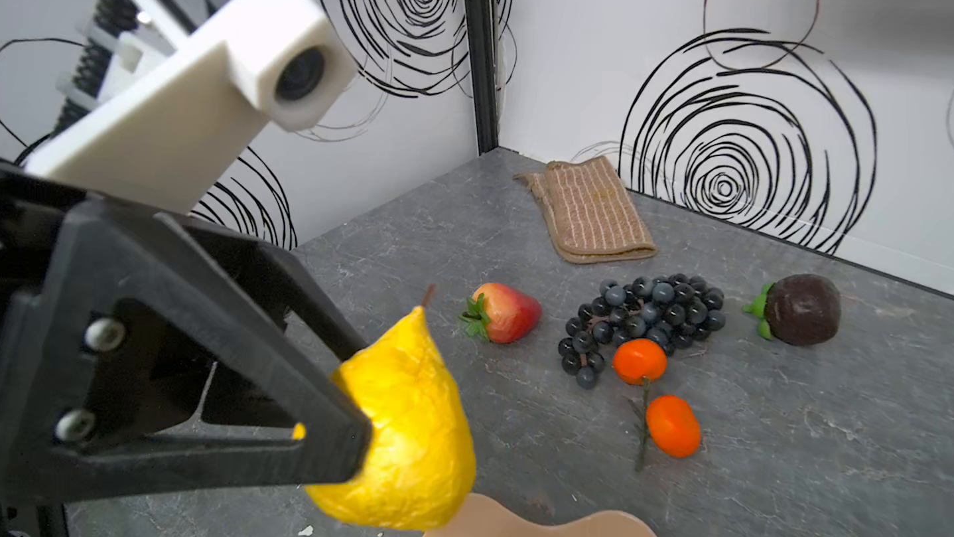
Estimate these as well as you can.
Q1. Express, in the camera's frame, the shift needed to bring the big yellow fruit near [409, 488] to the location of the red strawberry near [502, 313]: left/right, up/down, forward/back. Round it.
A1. Right: 4 cm, up: 4 cm, forward: 31 cm

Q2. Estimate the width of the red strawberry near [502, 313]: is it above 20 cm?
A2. No

